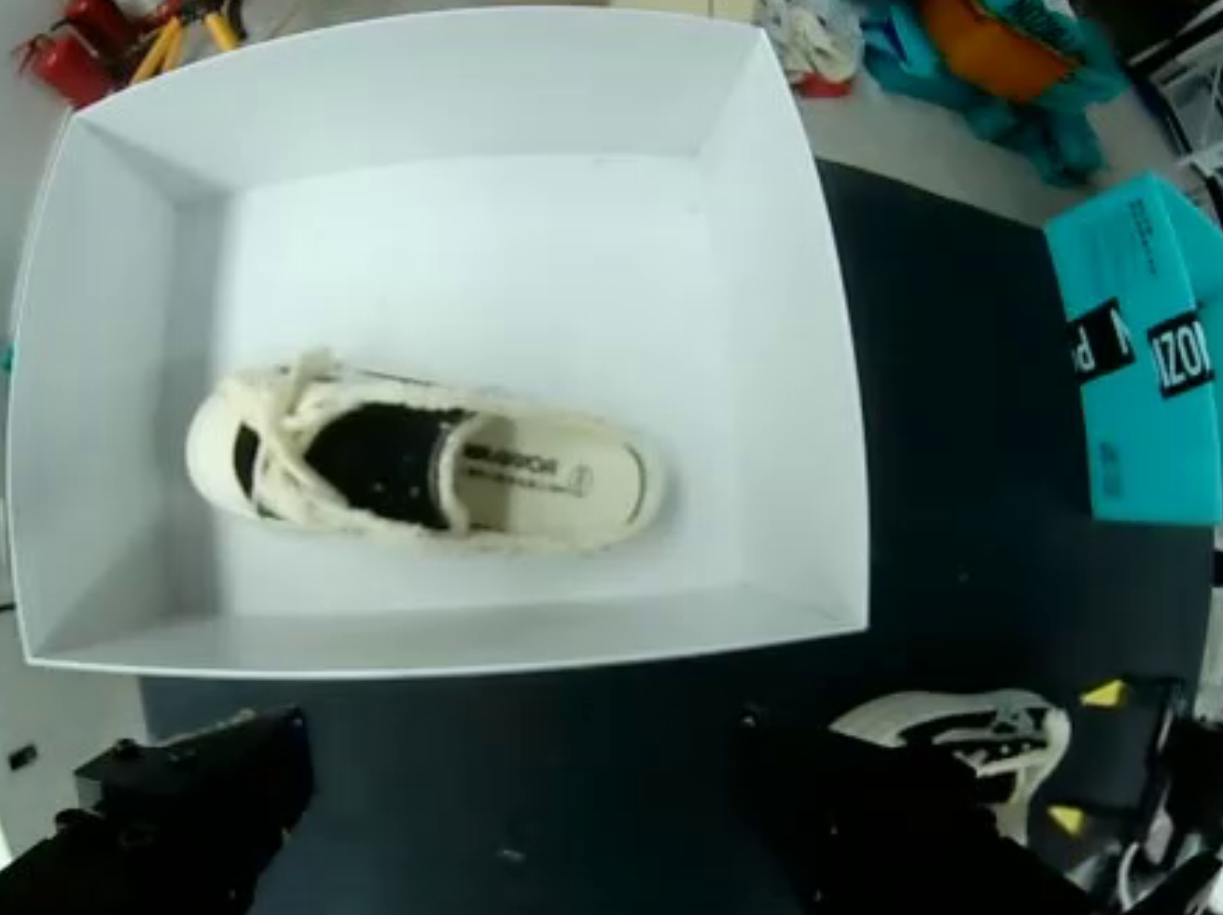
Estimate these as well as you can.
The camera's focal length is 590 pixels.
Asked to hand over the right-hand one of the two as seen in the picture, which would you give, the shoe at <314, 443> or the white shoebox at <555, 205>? the white shoebox
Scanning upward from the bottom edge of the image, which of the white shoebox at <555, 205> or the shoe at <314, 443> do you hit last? the white shoebox
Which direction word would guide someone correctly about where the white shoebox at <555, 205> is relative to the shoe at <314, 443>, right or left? right
